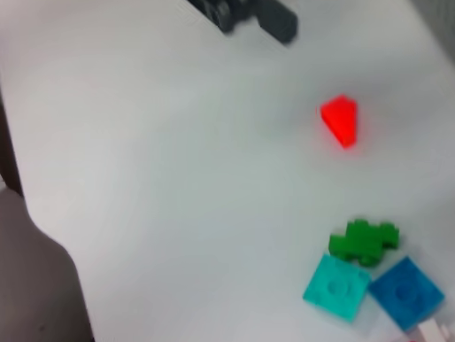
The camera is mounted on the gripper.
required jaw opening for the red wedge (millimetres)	24
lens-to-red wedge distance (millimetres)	363
